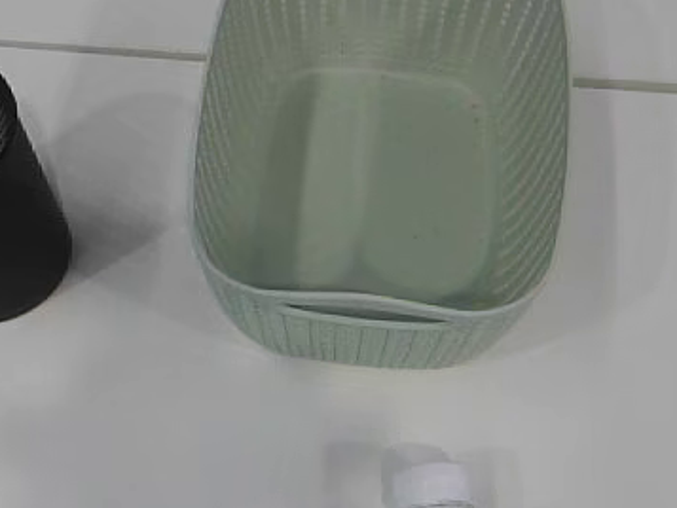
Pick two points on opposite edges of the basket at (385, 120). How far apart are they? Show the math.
True span ≈ 15.9 cm
Opposite edges: (198, 151), (566, 151)
Apparent span = 566 − 198 = 368 px
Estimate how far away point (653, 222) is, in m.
0.480
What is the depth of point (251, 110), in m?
0.475
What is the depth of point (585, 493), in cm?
42.2
